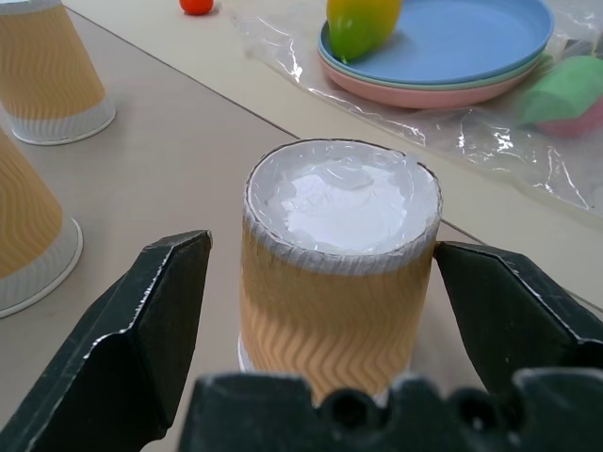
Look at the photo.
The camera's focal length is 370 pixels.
Operator: Which is nearer in depth, the point at [85, 191] or the point at [514, 21]?
Robot: point at [85, 191]
Operator: Which is nearer in depth, the point at [165, 402] or the point at [115, 257]?
Robot: point at [165, 402]
Operator: Which is nearer in depth, the point at [327, 35] or the point at [465, 345]?
Robot: point at [465, 345]
Operator: The point at [259, 113] — depth? In mm, please.
Robot: 305
